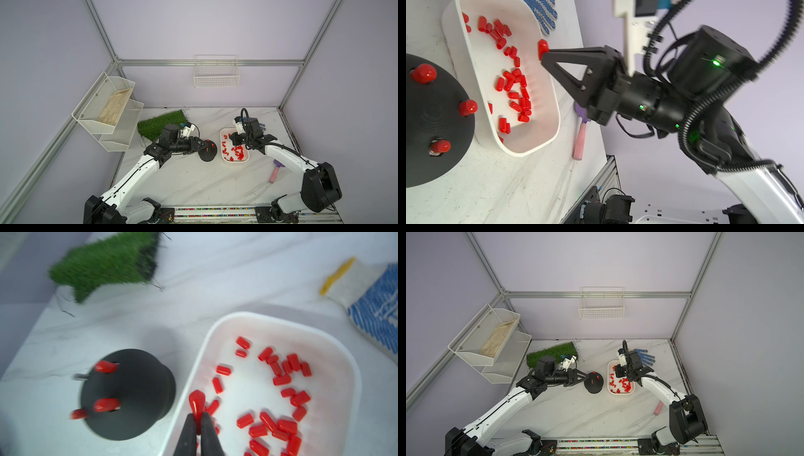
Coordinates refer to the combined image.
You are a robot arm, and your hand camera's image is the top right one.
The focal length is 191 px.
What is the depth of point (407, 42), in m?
0.24
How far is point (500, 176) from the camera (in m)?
0.34
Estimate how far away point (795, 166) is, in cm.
55.0
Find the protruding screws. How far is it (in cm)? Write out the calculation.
Position in the image: (423, 72)
Edges: (414, 80), (434, 67)
Apparent span = sqrt((434 - 414)^2 + (80 - 67)^2) = 24 px
Physical span: about 1.8 cm
Distance = focal length * physical span / apparent span = 191 * 1.8 / 24 = 14.3 cm
